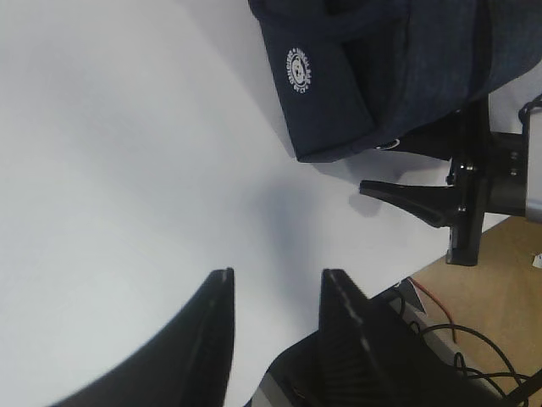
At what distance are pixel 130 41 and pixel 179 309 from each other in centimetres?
23.2

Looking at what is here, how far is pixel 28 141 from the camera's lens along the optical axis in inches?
13.33

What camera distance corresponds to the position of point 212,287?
4.02 inches

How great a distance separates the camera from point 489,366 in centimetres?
123.8

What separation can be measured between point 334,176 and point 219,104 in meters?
0.124

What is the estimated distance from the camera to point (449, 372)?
0.071 metres

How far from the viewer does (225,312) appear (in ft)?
0.323

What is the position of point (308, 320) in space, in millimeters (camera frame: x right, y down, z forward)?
(34, 118, 377)

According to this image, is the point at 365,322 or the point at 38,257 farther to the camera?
the point at 38,257

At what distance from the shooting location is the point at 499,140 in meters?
0.271

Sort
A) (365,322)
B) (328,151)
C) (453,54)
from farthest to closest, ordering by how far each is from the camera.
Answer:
1. (328,151)
2. (453,54)
3. (365,322)

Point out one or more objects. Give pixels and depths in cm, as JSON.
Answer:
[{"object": "round white logo", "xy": [298, 69], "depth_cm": 32.6}]

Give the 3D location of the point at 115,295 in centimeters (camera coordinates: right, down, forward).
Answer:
(-12.8, 8.7, 34.5)

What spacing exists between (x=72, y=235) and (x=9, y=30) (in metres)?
0.174

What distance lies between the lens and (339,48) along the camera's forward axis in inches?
10.46

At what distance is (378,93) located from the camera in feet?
0.833

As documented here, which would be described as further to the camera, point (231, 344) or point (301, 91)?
point (301, 91)

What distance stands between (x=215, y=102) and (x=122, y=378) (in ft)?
1.059
